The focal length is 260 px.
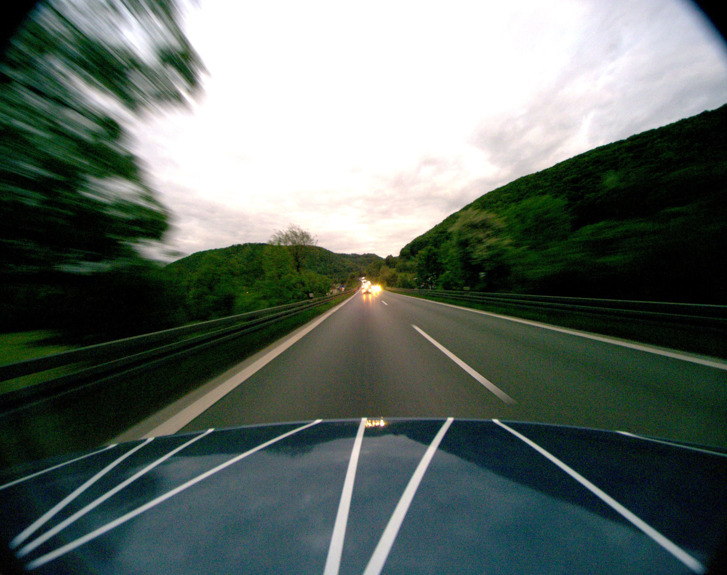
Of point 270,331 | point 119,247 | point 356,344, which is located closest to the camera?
point 356,344

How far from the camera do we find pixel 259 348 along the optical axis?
22.5 ft

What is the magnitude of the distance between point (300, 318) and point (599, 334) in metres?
10.6

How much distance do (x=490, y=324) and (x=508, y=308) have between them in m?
3.36

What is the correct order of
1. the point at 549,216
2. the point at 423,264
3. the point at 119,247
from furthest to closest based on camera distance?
the point at 423,264, the point at 549,216, the point at 119,247

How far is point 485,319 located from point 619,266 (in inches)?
241

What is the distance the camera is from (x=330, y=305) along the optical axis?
69.3 feet

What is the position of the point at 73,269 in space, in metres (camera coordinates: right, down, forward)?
(-8.87, -0.62, 7.78)

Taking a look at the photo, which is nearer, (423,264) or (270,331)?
(270,331)

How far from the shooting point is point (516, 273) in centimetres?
1578

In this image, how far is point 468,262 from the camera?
23868 millimetres

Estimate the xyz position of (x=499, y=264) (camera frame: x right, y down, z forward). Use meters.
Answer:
(10.67, -2.04, 20.16)

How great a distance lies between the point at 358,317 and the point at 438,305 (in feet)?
26.2

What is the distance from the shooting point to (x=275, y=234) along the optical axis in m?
50.5

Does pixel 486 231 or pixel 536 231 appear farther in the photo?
pixel 536 231

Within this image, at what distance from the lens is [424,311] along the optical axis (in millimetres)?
15465

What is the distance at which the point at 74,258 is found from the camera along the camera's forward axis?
7893mm

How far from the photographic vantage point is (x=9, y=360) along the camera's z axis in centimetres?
3356

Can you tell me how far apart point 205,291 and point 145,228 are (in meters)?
52.8

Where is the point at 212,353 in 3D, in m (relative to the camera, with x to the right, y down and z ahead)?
(-3.18, 1.31, 5.31)

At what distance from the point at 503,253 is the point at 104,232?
75.4 feet

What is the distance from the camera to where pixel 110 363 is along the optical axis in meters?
3.67
